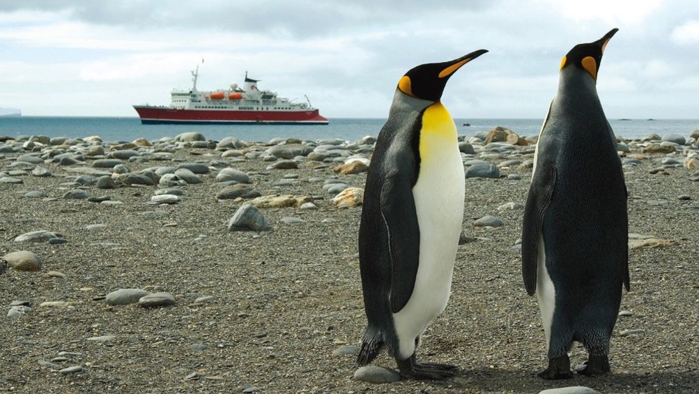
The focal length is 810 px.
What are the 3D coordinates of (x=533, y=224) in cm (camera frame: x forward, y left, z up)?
(308, -69, -10)

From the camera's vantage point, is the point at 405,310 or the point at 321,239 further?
the point at 321,239

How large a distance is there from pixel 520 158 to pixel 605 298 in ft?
28.4

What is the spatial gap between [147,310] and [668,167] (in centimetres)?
769

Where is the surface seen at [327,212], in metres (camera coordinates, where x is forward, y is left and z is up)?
(7.03, 0.19, -0.13)

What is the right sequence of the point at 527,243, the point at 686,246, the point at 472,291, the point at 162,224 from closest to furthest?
the point at 527,243 < the point at 472,291 < the point at 686,246 < the point at 162,224

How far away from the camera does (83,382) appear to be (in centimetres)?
317

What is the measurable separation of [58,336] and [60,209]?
154 inches

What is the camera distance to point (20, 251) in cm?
507

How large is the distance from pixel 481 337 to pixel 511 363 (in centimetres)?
37

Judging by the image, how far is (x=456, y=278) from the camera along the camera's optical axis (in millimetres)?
4680

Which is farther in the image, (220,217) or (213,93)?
(213,93)

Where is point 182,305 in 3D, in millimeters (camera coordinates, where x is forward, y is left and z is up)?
(4292, 879, -570)

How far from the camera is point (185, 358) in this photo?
3.46 m

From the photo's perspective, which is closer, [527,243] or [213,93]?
[527,243]

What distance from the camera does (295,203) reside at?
738 centimetres

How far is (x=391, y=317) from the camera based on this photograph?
10.4 ft

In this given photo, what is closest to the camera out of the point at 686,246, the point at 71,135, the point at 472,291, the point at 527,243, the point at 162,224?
the point at 527,243

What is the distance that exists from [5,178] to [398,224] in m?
7.51

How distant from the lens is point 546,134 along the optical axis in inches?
126

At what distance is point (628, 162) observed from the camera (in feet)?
34.2

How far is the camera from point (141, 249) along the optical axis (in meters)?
5.65

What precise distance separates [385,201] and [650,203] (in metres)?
4.65
